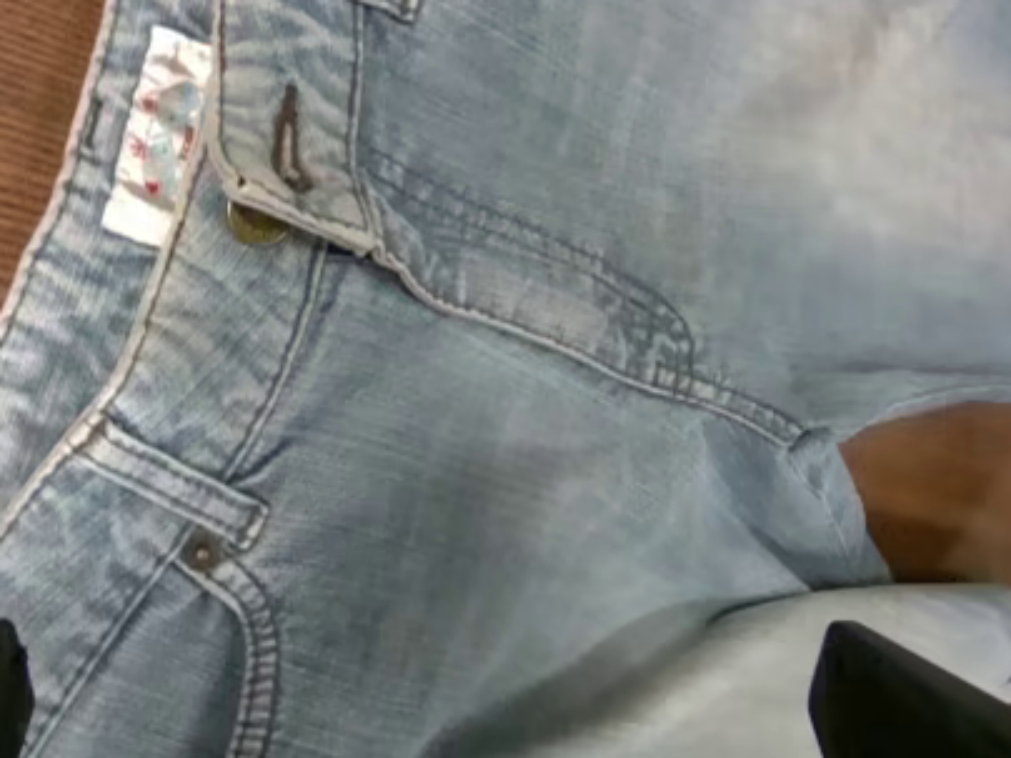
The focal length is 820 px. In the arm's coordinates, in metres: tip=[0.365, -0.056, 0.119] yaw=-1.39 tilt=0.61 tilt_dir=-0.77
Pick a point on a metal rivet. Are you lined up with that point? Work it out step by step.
Metal rivet: at (201, 556)
Spot straight below the gripper: (168, 450)
Error right in the image ≈ 0.008 m
Error up in the image ≈ -0.030 m
Image right, in the arm's axes = (cos(yaw), sin(yaw)) = (cos(-1.39), sin(-1.39)) = (0.180, -0.984)
Image up, in the arm's axes = (-sin(yaw), cos(yaw)) = (0.984, 0.180)
Move = error right × image right + error up × image up = 0.008 × (0.180, -0.984) + (-0.030) × (0.984, 0.180) = (-0.028, -0.013) m
Target = tip + move = (0.365, -0.056) + (-0.028, -0.013) = (0.337, -0.069) m
Distance to move = √((-0.028)² + (-0.013)²) = 0.031 m
Lined up (within 0.02 m)? 0.031 ≥ 0.02, so no
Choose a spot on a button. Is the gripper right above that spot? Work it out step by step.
Button: at (256, 226)
Spot straight below the gripper: (168, 450)
Error right in the image ≈ 0.023 m
Error up in the image ≈ 0.058 m
Image right, in the arm's axes = (cos(yaw), sin(yaw)) = (cos(-1.39), sin(-1.39)) = (0.180, -0.984)
Image up, in the arm's axes = (-sin(yaw), cos(yaw)) = (0.984, 0.180)
Move = error right × image right + error up × image up = 0.023 × (0.180, -0.984) + 0.058 × (0.984, 0.180) = (0.061, -0.012) m
Target = tip + move = (0.365, -0.056) + (0.061, -0.012) = (0.426, -0.068) m
Distance to move = √(0.061² + (-0.012)²) = 0.062 m
Lined up (within 0.02 m)? 0.062 ≥ 0.02, so no
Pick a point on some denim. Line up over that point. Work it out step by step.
Denim: at (389, 496)
Spot straight below the gripper: (168, 450)
Error right in the image ≈ 0.065 m
Error up in the image ≈ -0.021 m
Image right, in the arm's axes = (cos(yaw), sin(yaw)) = (cos(-1.39), sin(-1.39)) = (0.180, -0.984)
Image up, in the arm's axes = (-sin(yaw), cos(yaw)) = (0.984, 0.180)
Move = error right × image right + error up × image up = 0.065 × (0.180, -0.984) + (-0.021) × (0.984, 0.180) = (-0.009, -0.068) m
Target = tip + move = (0.365, -0.056) + (-0.009, -0.068) = (0.356, -0.124) m
Distance to move = √((-0.009)² + (-0.068)²) = 0.069 m
Lined up already (within 0.02 m)? 0.069 ≥ 0.02, so no
